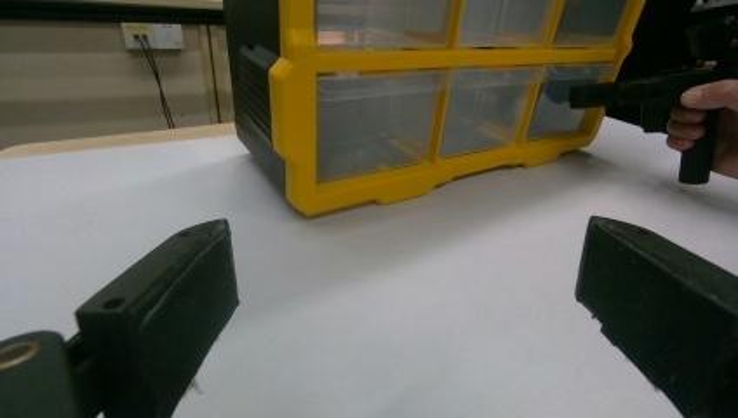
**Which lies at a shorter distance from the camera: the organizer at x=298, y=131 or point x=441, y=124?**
organizer at x=298, y=131

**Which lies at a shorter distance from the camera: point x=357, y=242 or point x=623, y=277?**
point x=623, y=277

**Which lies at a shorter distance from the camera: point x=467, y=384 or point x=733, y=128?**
point x=467, y=384

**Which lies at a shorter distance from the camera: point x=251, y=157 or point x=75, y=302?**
point x=75, y=302

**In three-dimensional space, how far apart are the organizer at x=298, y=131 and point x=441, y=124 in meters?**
0.132

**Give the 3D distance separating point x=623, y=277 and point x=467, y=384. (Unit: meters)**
0.119

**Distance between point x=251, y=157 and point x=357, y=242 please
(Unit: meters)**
0.170

